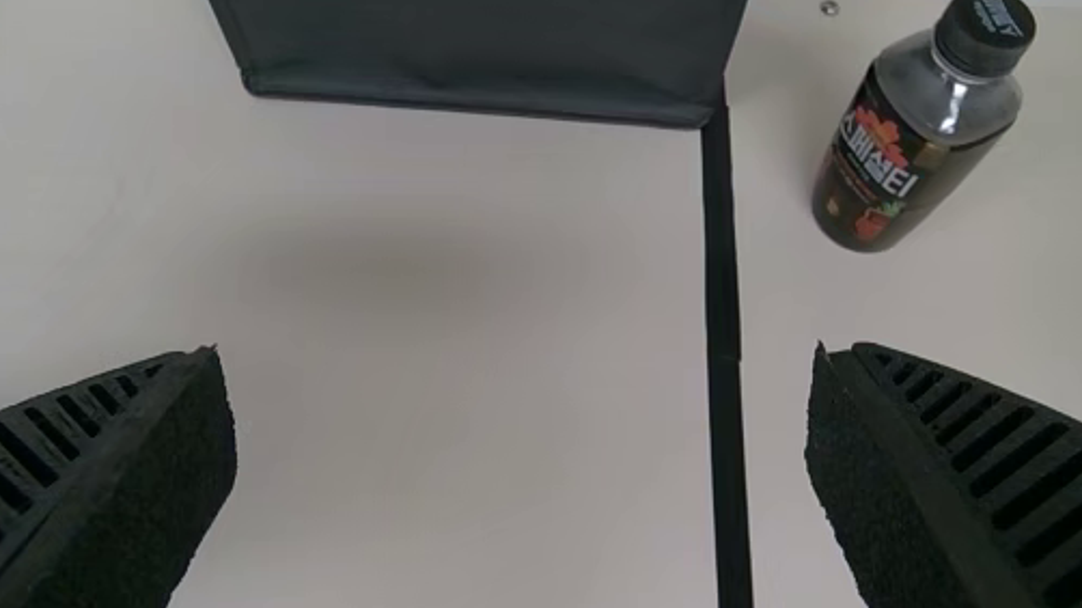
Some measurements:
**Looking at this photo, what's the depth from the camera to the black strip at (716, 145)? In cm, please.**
Close to 53.3 cm.

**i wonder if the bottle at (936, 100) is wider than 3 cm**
yes

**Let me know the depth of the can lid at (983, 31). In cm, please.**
Depth: 36.8 cm.

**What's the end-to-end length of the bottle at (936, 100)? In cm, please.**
I'd say 16.4 cm.

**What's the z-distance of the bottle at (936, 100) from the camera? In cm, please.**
Roughly 39.5 cm.

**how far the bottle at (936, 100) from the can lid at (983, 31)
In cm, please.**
Looks like 3.7 cm.

